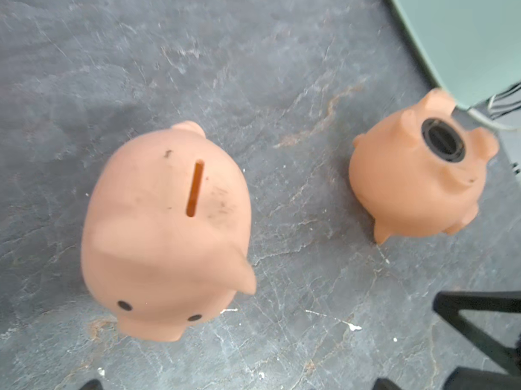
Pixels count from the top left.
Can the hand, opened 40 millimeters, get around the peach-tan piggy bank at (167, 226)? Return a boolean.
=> False
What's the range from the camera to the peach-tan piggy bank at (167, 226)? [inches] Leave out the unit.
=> 5.3
